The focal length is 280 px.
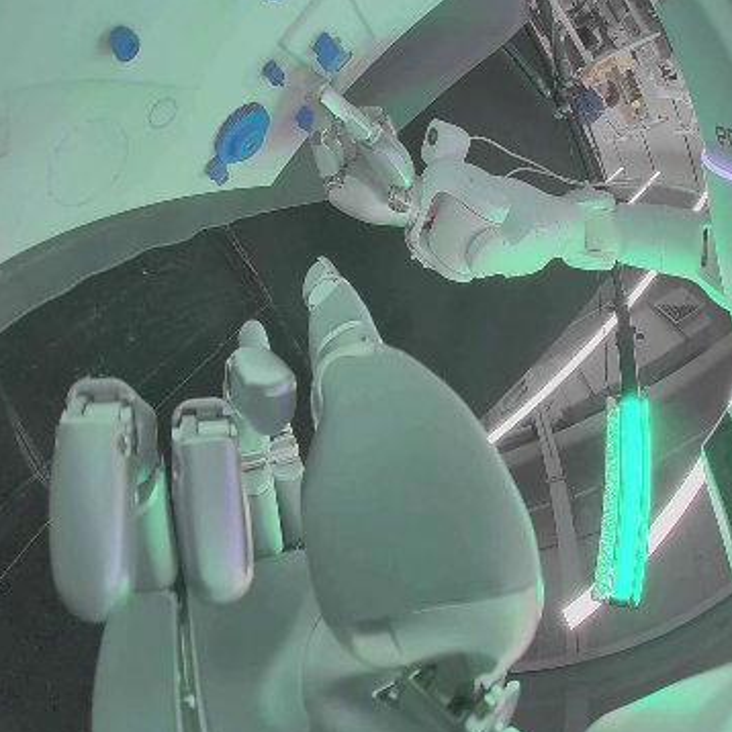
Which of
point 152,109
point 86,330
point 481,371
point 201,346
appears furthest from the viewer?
point 481,371

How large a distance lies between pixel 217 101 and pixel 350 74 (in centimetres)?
19.0

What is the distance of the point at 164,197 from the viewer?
0.22 m

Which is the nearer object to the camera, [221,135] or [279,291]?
[221,135]

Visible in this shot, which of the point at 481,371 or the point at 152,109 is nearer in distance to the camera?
the point at 152,109

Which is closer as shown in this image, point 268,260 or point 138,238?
point 138,238

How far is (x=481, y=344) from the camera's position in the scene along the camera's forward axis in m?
1.21

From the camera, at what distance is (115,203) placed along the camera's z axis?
0.16 metres

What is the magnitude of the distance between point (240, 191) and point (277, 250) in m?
0.64

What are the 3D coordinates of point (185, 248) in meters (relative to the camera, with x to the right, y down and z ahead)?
(-0.586, -0.322, 0.752)

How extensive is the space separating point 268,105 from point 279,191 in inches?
8.98

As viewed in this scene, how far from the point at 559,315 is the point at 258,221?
4.729ft

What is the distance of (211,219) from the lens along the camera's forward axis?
1.118 feet

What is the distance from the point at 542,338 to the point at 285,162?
1366 mm

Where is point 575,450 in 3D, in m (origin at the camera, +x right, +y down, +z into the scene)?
(2.252, 0.678, 2.436)

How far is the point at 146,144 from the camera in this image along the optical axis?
0.14 meters

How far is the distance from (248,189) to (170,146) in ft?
0.64

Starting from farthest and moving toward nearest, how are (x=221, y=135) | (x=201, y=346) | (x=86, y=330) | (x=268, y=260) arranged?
(x=268, y=260) → (x=201, y=346) → (x=86, y=330) → (x=221, y=135)

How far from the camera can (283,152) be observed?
34.4 cm

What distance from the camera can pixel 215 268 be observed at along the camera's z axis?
84.6cm

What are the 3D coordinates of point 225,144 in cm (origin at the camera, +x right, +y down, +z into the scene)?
(-13.0, -17.6, 21.3)

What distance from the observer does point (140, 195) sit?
18.0 centimetres

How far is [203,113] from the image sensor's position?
17.2 centimetres
